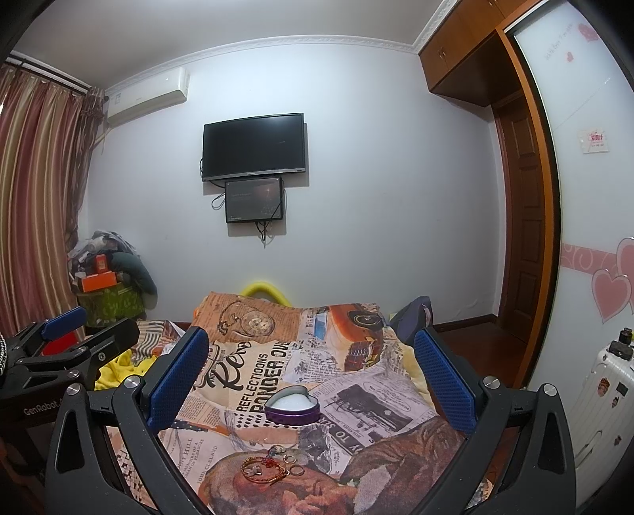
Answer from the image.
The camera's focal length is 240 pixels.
farther object (pixel (483, 172) | pixel (459, 84)) = Pixel (483, 172)
3D distance between pixel (459, 84) and pixel (354, 81) = 0.85 m
depth to pixel (398, 237) = 1.68 m
